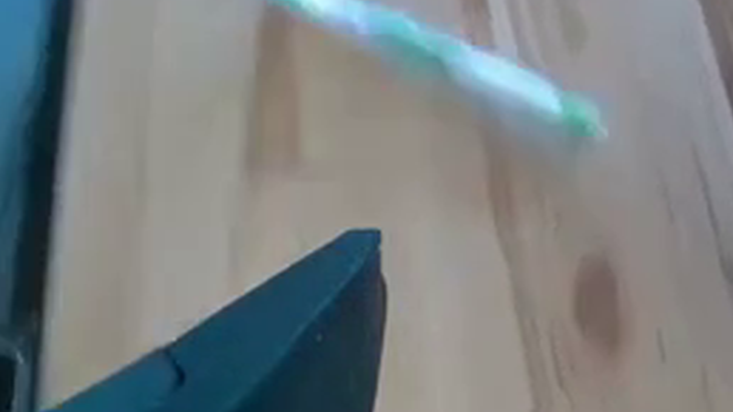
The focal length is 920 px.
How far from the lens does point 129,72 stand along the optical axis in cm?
48.3

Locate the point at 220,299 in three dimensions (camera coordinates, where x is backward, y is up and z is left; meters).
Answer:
(-0.408, -0.038, 0.058)

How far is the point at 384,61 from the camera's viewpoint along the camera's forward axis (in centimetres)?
40.9

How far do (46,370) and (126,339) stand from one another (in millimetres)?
41

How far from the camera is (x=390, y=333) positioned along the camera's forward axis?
364mm

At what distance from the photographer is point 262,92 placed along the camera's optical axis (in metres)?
0.44

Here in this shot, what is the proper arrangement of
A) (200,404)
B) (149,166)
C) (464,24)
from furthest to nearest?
(149,166), (464,24), (200,404)

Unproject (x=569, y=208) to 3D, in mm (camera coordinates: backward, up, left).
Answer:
(-345, -1, -78)

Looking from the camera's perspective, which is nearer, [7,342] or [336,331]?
[336,331]

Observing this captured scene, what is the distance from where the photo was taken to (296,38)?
1.437 feet

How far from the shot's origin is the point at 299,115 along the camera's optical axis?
0.42m

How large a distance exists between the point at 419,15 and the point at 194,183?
12.6 centimetres

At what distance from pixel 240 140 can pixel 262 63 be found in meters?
0.04

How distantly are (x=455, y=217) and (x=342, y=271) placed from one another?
27.7cm

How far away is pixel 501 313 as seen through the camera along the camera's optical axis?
34.4 cm

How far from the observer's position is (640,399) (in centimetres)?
31.0

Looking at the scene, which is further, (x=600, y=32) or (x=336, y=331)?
(x=600, y=32)

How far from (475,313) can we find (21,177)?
257 mm

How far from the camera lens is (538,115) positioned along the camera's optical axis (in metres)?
0.36

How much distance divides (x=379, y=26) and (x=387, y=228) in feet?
0.31

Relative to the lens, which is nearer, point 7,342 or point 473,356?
point 473,356

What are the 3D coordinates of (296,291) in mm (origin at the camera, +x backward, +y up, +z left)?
(-89, -8, 6)

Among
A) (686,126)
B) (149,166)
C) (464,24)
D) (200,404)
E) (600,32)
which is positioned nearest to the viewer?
(200,404)
